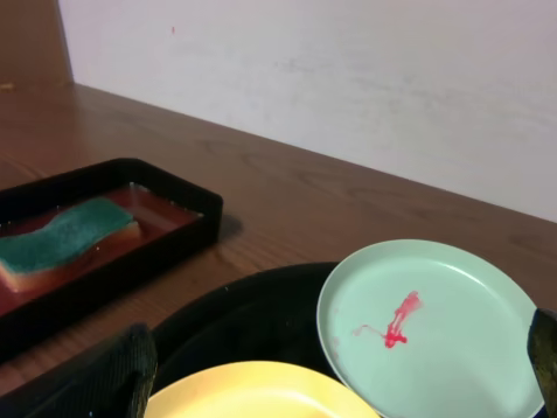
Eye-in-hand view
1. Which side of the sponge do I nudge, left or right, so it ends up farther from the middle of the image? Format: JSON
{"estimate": "right"}
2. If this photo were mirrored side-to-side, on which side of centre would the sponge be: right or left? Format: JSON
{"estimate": "right"}
